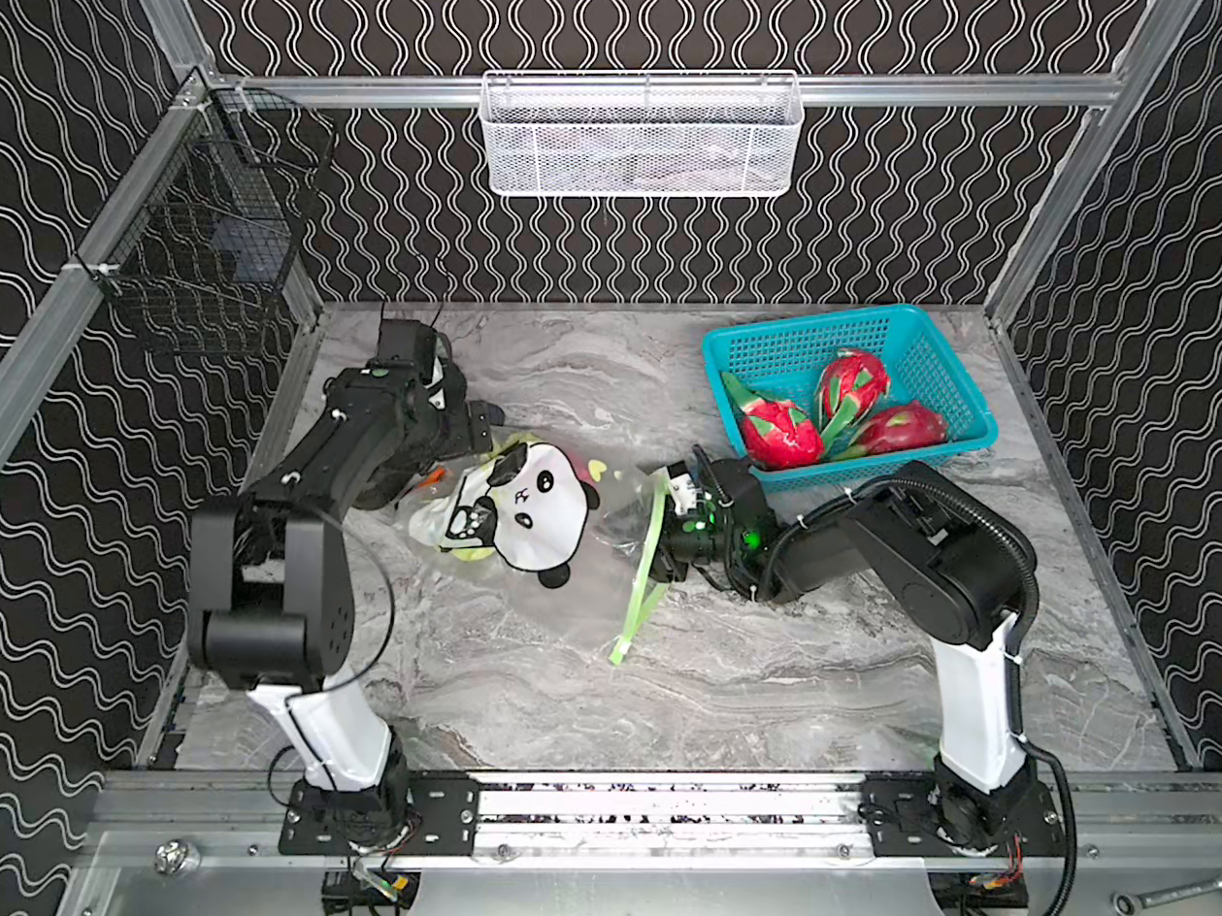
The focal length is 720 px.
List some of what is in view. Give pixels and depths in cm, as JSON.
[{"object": "black wire basket", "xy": [217, 232], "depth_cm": 92.7}]
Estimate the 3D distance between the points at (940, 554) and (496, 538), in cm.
54.8
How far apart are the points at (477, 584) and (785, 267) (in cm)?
71.0
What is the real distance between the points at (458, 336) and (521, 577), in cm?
46.1
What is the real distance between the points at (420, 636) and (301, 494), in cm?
44.0
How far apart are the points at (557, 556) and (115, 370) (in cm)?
53.6
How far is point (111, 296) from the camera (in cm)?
73.2
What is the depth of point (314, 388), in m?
1.136
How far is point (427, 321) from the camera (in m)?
1.215
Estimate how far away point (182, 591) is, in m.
0.935
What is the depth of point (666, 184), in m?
0.927
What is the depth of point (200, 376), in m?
0.965
